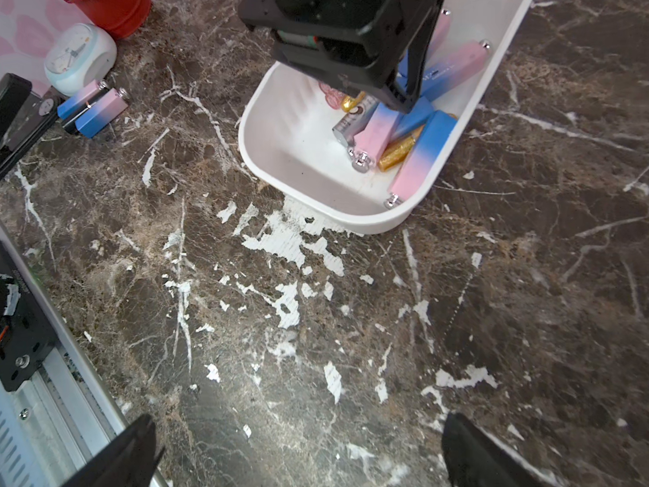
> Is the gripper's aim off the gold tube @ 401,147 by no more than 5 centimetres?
No
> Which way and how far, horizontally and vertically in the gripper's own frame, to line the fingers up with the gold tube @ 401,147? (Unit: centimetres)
Move the gripper 8.8 centimetres to the right and 3.4 centimetres up.
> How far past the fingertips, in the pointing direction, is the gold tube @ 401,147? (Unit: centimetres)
The gold tube @ 401,147 is 20.4 centimetres ahead.
